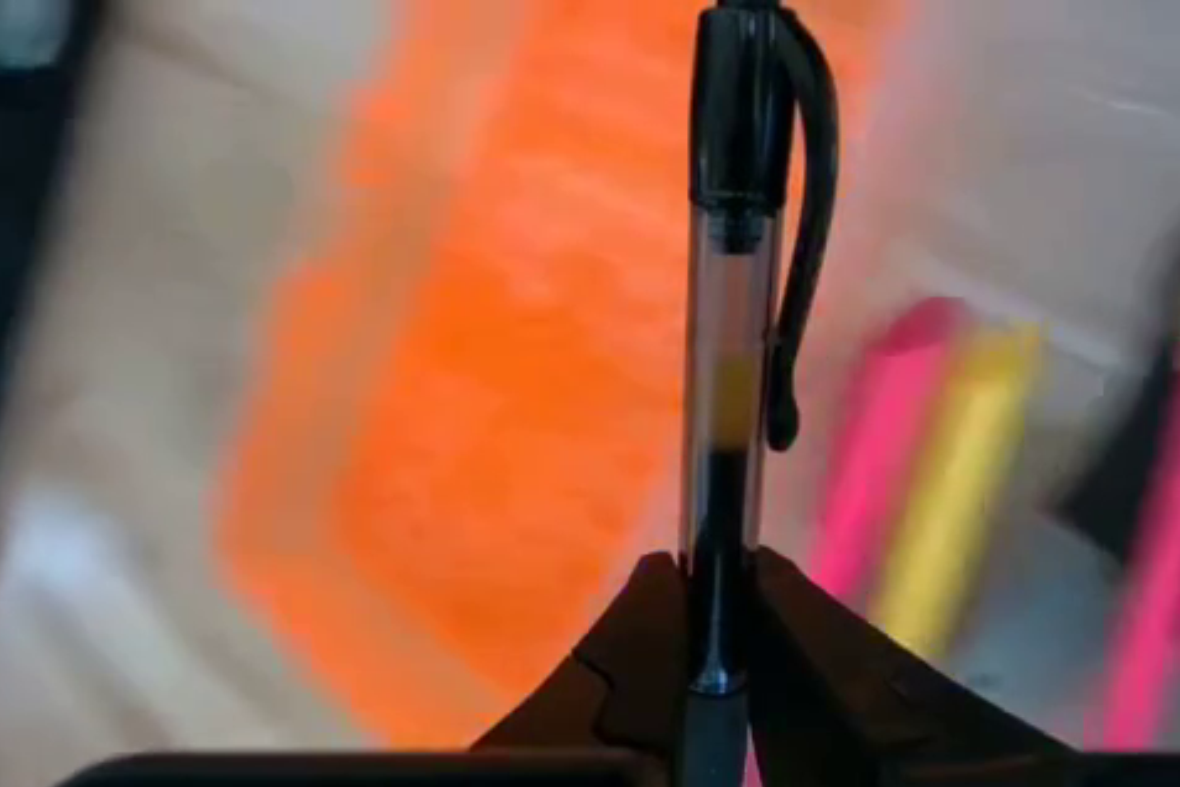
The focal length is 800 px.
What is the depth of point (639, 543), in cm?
19.4
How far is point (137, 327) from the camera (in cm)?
31.8
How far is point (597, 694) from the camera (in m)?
0.066
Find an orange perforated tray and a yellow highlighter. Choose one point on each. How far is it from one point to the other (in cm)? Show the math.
Orange perforated tray: at (456, 454), depth ≈ 22.5 cm
Yellow highlighter: at (970, 444), depth ≈ 15.1 cm
Difference across the image ≈ 11.4 cm
Depth difference = 22.5 − 15.1 = 7.4 cm
Straight-line distance = √(difference across the image² + depth difference²) = √(11.4² + 7.4²) = 13.6 cm
